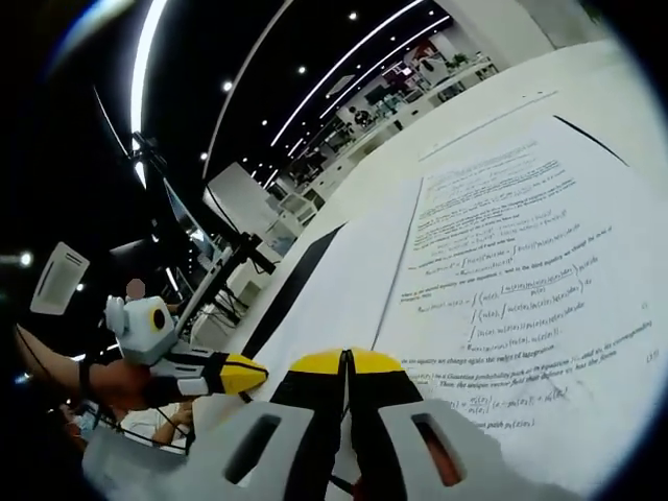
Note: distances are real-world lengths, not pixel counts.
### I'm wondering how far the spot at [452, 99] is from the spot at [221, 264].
approx. 937 millimeters

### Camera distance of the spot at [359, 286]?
approx. 191 millimeters

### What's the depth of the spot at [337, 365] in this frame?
approx. 87 millimeters

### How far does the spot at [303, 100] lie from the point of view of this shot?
approx. 4272 millimeters

